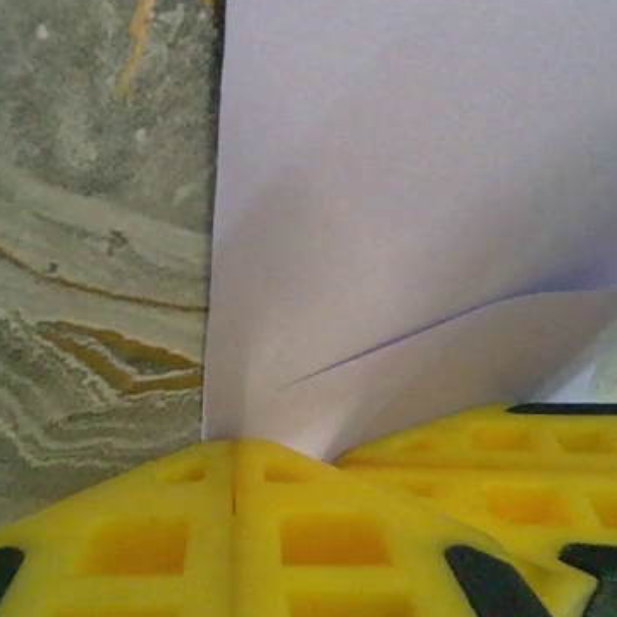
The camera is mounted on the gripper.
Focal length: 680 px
Would a 1.3 inches advance of the TCP along its approach vector fall short of the paper located at (x=452, y=69)?
no

Is the paper located at (x=452, y=69) on the left or right of the gripper as seen in the photo? Answer in a sentence.
To reach the paper located at (x=452, y=69), the hand has to go right.

